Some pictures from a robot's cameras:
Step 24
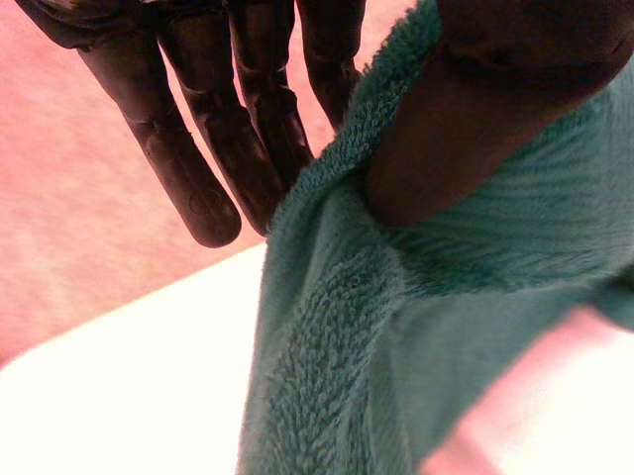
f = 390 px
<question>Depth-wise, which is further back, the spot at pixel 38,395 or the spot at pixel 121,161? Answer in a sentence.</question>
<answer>It would be the spot at pixel 121,161.</answer>
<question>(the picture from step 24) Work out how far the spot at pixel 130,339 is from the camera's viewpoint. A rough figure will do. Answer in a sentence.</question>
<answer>The camera is 21 inches from the spot at pixel 130,339.</answer>
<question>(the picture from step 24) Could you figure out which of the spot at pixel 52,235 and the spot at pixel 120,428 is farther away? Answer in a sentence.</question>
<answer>My answer is the spot at pixel 52,235.</answer>
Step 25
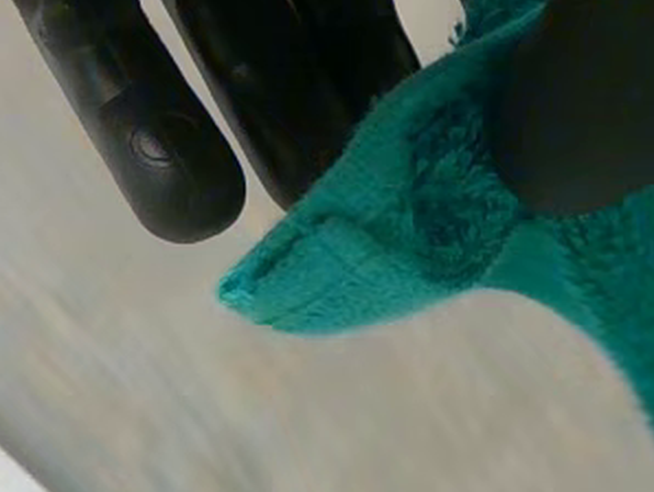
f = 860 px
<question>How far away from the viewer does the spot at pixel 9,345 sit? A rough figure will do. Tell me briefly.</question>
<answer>Roughly 27 inches.</answer>
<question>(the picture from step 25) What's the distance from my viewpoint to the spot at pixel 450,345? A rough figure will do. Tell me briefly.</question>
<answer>Roughly 25 inches from the viewpoint.</answer>
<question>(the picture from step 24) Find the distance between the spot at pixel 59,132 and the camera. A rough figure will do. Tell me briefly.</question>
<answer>Roughly 23 inches from the viewpoint.</answer>
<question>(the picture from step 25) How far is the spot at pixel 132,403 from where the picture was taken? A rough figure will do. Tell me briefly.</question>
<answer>Around 27 inches.</answer>
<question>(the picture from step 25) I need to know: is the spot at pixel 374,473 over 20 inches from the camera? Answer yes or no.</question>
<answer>Yes</answer>
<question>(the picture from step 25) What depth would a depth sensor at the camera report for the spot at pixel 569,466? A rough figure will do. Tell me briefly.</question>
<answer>Estimated at 25 inches.</answer>
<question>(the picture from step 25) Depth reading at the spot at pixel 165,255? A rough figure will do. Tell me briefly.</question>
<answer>Maybe 27 inches.</answer>
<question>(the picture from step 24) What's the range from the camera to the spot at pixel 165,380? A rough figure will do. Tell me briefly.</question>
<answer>Estimated at 16 inches.</answer>
